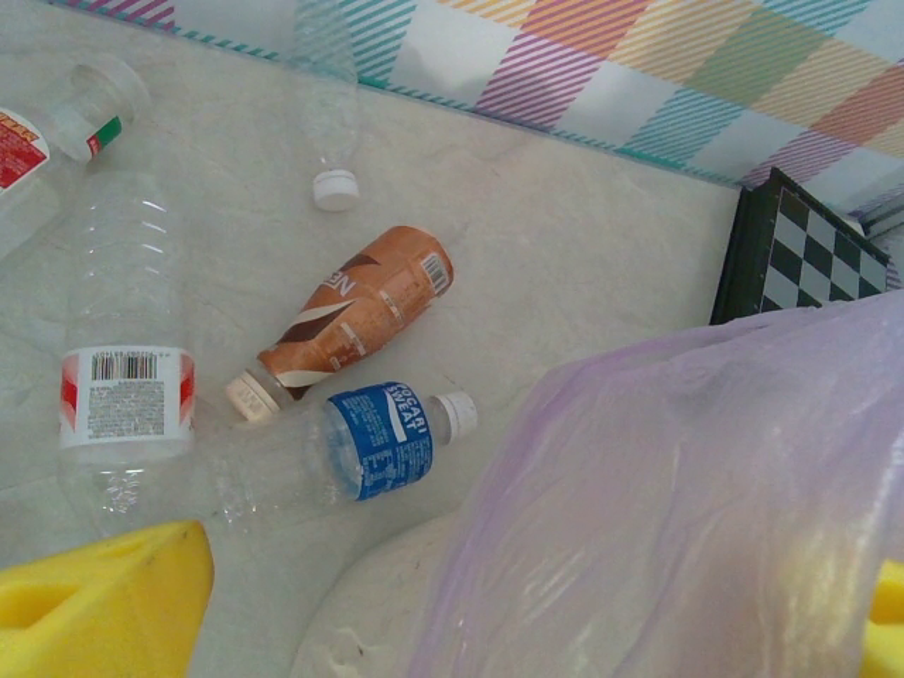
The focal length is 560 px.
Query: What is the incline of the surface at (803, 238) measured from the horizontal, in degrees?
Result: 0 deg
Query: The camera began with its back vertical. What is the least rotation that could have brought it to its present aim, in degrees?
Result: 59 deg
